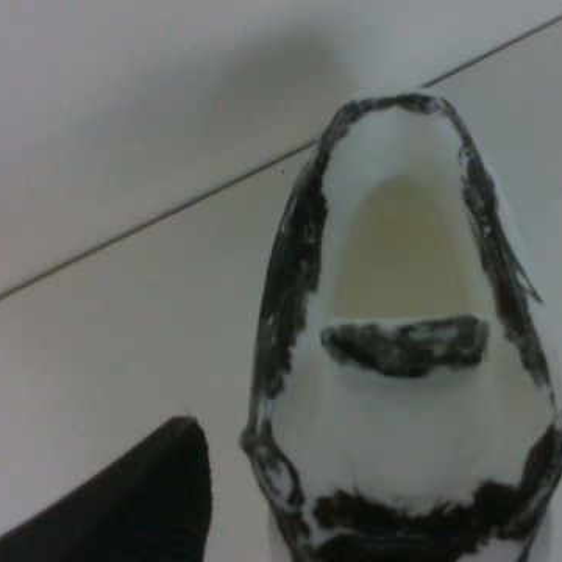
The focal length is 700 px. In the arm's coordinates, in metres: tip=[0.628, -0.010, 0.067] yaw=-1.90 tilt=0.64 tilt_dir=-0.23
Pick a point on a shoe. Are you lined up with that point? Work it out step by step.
Shoe: pixel (408, 337)
Where the gripper would land if lowered straight down: (422, 467)
Gap right in the picture ≈ -0.001 m
Gap up in the picture ≈ 0.016 m
Picture right, in the arm's axes = (cos(yaw), sin(yaw)) = (cos(-1.90), sin(-1.90)) = (-0.323, -0.946)
Picture up, in the arm's axes = (-sin(yaw), cos(yaw)) = (0.946, -0.323)
Move = gap right × picture right + gap up × picture up = -0.001 × (-0.323, -0.946) + 0.016 × (0.946, -0.323) = (0.015, -0.004) m
Goal = tip + move = (0.628, -0.010) + (0.015, -0.004) = (0.643, -0.014) m
Distance to move = √(0.015² + (-0.004)²) = 0.016 m
Lined up (within 0.02 m)? 0.016 < 0.02, so yes
